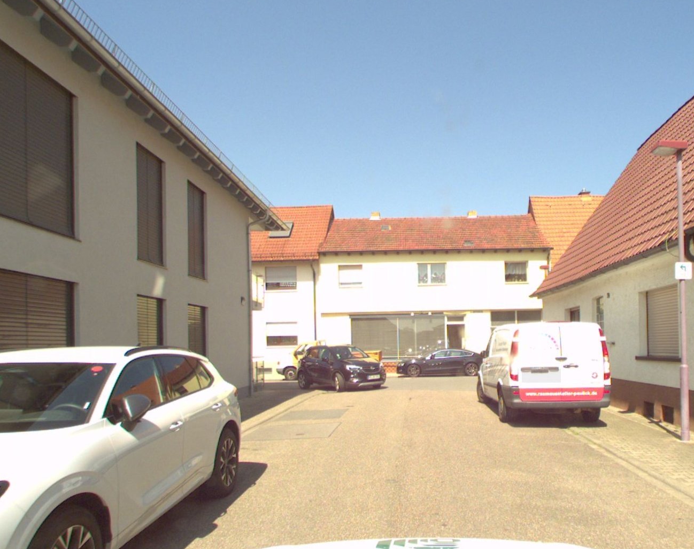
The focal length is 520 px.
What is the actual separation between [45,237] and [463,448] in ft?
21.6

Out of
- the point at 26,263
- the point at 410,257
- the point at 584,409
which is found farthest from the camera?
the point at 410,257

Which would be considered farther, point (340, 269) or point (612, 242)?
point (340, 269)

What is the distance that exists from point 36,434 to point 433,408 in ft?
31.3

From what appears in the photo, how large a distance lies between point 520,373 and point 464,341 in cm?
1951

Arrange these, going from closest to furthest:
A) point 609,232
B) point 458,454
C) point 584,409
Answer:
1. point 458,454
2. point 584,409
3. point 609,232

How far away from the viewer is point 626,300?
1057 centimetres

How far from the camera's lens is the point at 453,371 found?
2428 cm

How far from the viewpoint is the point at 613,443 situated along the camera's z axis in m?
7.03

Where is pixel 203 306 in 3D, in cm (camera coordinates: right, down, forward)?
(-351, 86, 1362)

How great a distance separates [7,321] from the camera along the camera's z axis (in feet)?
23.7

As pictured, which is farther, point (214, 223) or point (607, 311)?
point (214, 223)

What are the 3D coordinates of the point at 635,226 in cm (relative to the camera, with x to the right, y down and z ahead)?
(643, -108, 1101)

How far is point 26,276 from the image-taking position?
761 centimetres

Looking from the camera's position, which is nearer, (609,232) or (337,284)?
(609,232)

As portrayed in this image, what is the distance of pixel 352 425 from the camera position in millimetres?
9582

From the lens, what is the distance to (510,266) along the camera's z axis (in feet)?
91.5

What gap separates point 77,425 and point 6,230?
4997mm

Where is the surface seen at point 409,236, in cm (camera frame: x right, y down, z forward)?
(375, -209, 2998)

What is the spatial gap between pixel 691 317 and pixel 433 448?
492cm

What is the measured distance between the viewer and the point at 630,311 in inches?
407

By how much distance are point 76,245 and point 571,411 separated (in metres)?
8.56

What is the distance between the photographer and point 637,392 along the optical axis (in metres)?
9.82
